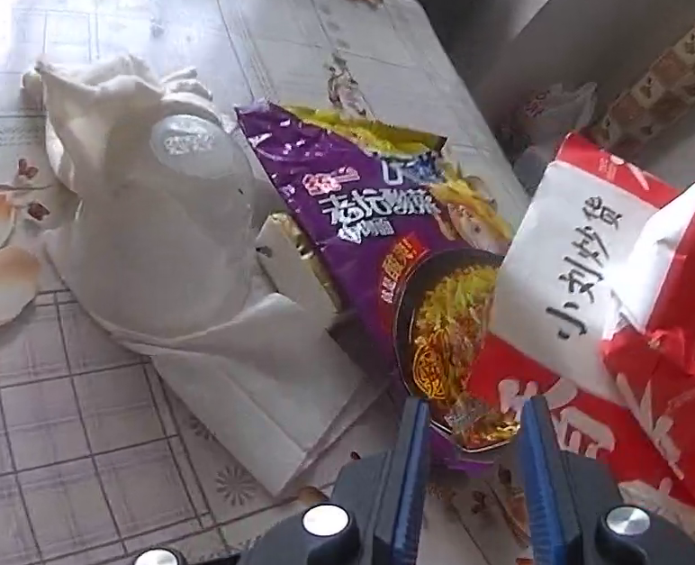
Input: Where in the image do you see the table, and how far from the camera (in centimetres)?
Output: 44,445, 15cm
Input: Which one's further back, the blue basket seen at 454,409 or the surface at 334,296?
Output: can't see any blue basket
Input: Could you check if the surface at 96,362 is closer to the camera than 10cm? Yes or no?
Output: no
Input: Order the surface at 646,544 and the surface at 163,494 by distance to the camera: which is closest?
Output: the surface at 646,544
